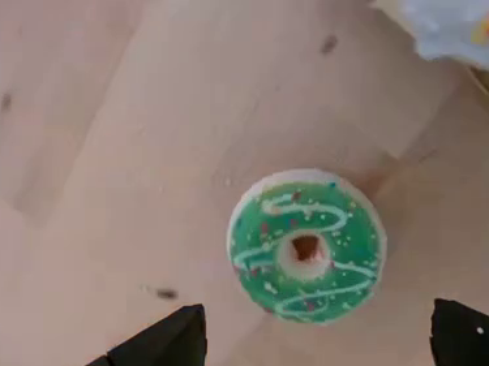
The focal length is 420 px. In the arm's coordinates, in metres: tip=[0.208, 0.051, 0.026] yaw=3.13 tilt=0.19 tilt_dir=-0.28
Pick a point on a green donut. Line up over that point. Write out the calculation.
Green donut: pixel (307, 254)
Where the gripper would land: (321, 282)
Error right in the picture ≈ -0.005 m
Error up in the picture ≈ 0.007 m
Picture right, in the arm's axes = (cos(yaw), sin(yaw)) = (cos(3.13), sin(3.13)) = (-1.000, 0.012)
Picture up, in the arm's axes = (-sin(yaw), cos(yaw)) = (-0.012, -1.000)
Move = error right · picture right + error up · picture up = -0.005 · (-1.000, 0.012) + 0.007 · (-0.012, -1.000) = (0.005, -0.007) m
New position = tip + move = (0.208, 0.051) + (0.005, -0.007) = (0.213, 0.044) m
Length of the move = √(0.005² + (-0.007)²) = 0.009 m
Already lined up (within 0.02 m)? 0.009 < 0.02, so yes
